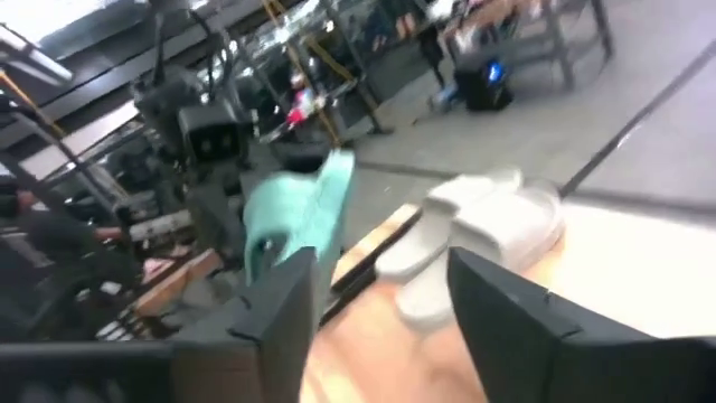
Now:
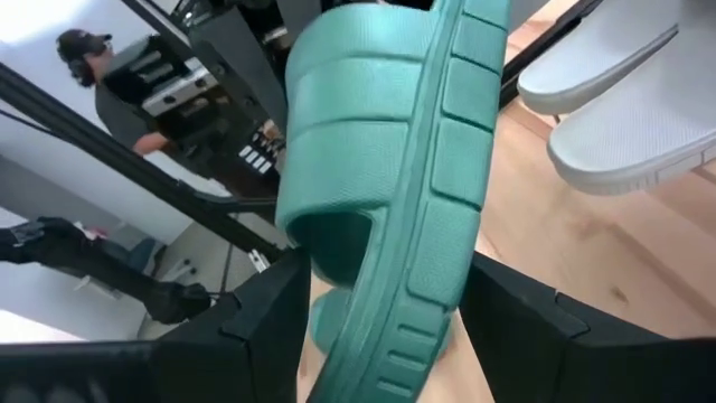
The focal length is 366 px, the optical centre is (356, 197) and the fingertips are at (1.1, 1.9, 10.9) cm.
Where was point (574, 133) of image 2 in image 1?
[408, 296]
